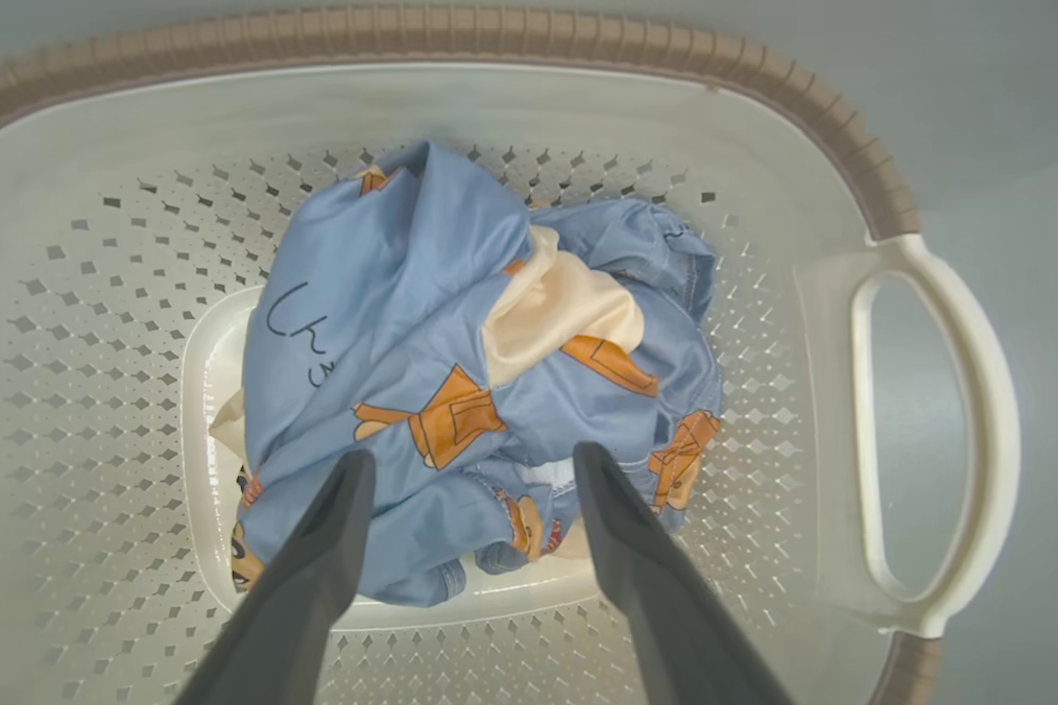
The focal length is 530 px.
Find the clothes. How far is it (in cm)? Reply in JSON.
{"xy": [422, 314], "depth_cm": 14.5}
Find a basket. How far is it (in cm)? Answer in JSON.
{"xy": [382, 35], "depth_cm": 13.3}
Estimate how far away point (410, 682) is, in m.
0.21
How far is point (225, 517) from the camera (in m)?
0.25
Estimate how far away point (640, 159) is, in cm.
17.2
